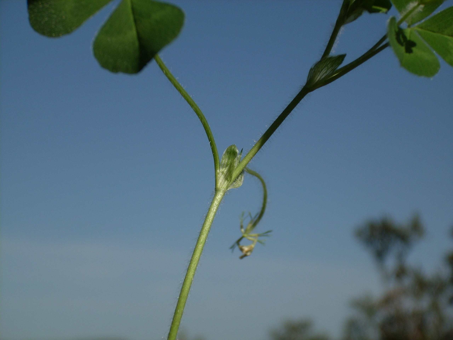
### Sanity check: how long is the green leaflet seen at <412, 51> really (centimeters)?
1.1

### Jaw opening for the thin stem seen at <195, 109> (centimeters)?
0.1

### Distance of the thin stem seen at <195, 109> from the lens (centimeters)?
9.6

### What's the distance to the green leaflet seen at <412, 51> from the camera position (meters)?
0.100

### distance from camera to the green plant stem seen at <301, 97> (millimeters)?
93

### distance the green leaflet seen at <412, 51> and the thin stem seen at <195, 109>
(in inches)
1.5

